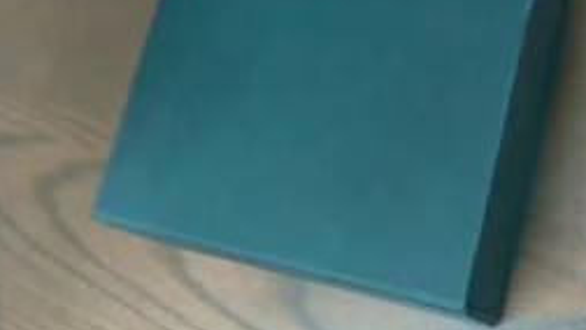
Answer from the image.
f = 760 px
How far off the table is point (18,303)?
0.0 centimeters
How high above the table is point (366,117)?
8.3 centimeters
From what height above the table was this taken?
39.4 centimeters
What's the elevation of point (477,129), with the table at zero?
8.2 centimeters
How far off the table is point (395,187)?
8.3 centimeters
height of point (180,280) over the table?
0.0 centimeters
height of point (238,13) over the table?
8.3 centimeters
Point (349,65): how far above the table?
8.3 centimeters
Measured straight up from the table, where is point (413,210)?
8.3 centimeters
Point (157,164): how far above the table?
8.3 centimeters
